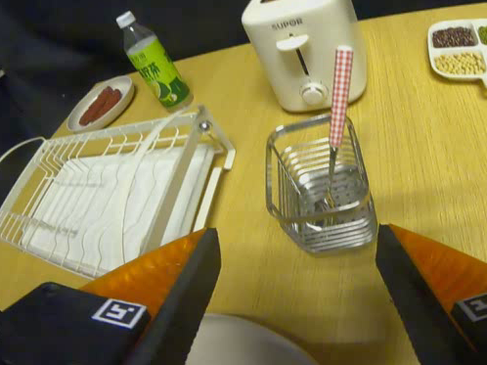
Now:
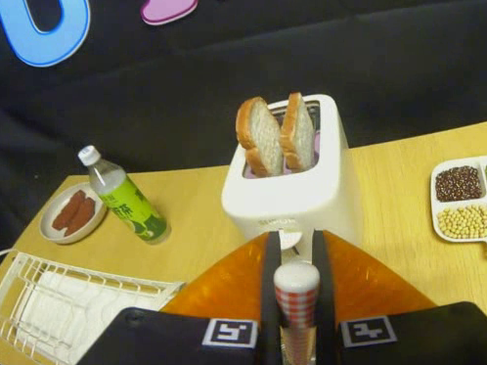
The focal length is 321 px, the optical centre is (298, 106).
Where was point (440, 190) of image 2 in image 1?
[436, 41]
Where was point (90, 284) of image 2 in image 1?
[111, 158]
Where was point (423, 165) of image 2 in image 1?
[423, 31]
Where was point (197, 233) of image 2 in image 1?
[217, 94]
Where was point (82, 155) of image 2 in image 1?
[119, 19]
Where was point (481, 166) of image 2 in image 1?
[474, 27]
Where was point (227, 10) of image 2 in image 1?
out of view
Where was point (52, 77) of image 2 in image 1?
out of view
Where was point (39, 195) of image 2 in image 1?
[67, 108]
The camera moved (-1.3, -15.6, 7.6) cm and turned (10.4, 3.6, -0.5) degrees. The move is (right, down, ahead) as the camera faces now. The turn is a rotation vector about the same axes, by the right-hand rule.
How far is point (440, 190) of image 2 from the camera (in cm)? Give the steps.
Match in image 1: (436, 41)
Lens distortion: too large to triangulate
Estimated depth ≈ 39.1 cm
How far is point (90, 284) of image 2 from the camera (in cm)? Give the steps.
Match in image 1: (111, 158)
Lens distortion: too large to triangulate
Estimated depth ≈ 35.8 cm
